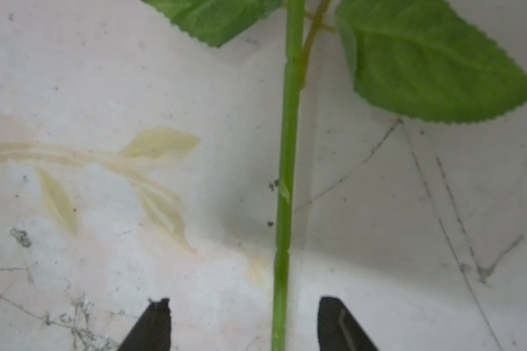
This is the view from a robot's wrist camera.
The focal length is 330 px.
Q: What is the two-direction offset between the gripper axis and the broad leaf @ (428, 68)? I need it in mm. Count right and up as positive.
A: (+48, +62)
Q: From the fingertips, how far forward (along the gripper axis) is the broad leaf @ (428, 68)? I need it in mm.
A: 21
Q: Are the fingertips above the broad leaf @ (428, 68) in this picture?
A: no
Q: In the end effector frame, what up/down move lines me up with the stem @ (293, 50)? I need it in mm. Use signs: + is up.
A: +62
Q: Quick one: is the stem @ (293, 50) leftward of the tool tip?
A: no
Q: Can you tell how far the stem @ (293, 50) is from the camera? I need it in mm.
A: 103
